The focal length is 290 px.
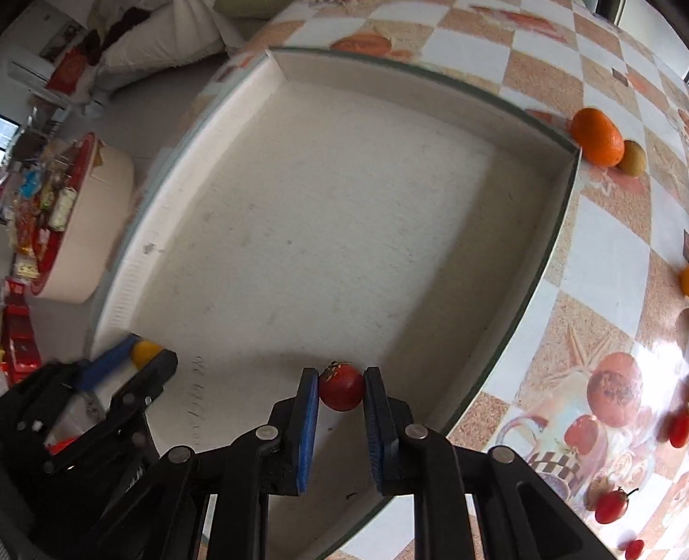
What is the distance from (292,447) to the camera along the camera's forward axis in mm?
65

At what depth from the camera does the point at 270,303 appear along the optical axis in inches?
5.81

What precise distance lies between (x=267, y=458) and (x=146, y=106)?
6.680 feet

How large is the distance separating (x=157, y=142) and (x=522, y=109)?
1537 millimetres

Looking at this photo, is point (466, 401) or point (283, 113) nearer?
point (466, 401)

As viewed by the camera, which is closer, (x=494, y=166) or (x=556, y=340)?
(x=556, y=340)

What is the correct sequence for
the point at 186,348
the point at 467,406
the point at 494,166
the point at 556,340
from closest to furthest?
the point at 467,406, the point at 556,340, the point at 494,166, the point at 186,348

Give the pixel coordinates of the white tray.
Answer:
[553, 219]

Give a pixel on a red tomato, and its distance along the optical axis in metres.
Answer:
(342,387), 0.111 metres

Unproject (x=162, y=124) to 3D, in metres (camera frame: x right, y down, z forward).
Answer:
(-0.928, -0.830, 1.123)

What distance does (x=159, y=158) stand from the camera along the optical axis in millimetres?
211

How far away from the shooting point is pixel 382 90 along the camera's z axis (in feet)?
0.504

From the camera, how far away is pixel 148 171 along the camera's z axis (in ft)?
0.694

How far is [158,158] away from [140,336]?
0.161 m

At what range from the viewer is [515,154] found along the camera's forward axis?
0.436 ft

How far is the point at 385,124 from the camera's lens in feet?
0.509

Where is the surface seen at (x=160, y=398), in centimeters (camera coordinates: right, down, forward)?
(-12.6, 7.8, 15.6)

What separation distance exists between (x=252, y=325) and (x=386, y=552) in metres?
0.154

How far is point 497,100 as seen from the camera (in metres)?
0.111
